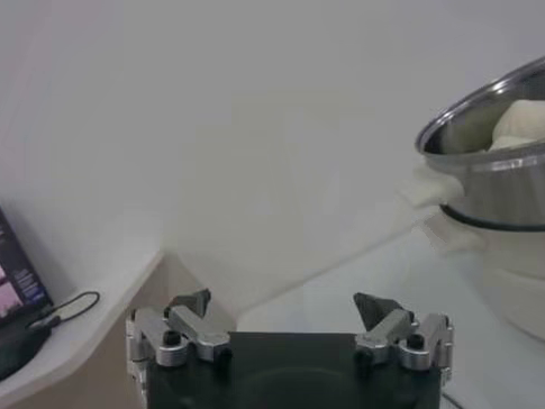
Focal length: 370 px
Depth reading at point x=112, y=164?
about 703mm
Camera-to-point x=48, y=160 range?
about 705mm
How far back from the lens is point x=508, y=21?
about 616mm
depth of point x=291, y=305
about 695mm
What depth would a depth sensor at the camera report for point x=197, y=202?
about 716mm
